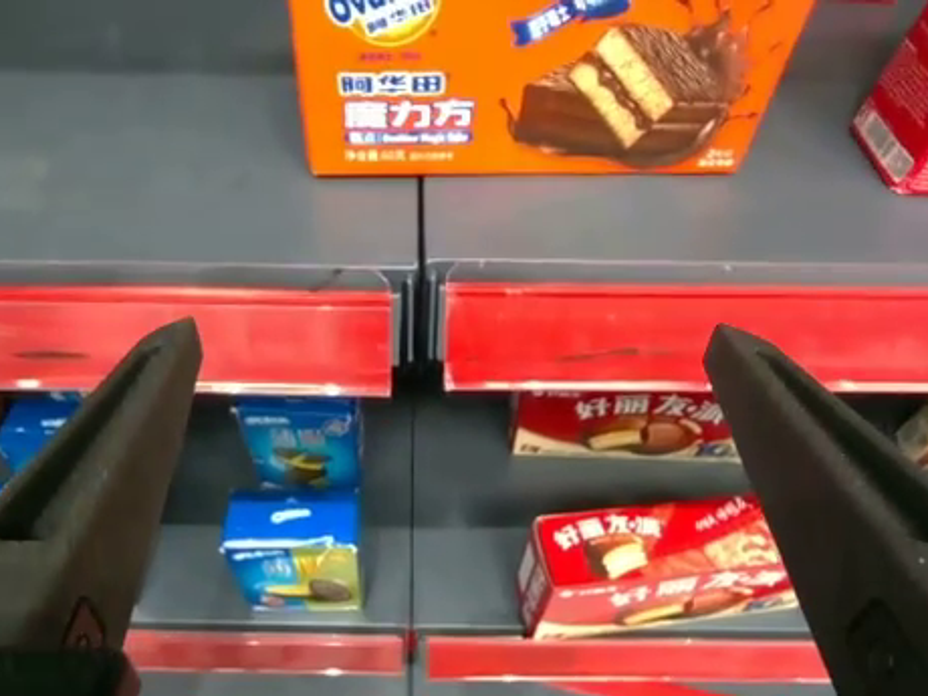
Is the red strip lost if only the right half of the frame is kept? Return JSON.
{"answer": "no"}
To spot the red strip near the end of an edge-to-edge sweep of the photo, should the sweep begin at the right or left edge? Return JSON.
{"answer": "left"}
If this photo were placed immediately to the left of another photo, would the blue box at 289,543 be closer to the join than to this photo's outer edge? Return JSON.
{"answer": "no"}
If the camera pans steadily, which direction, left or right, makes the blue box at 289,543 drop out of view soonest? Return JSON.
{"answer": "right"}
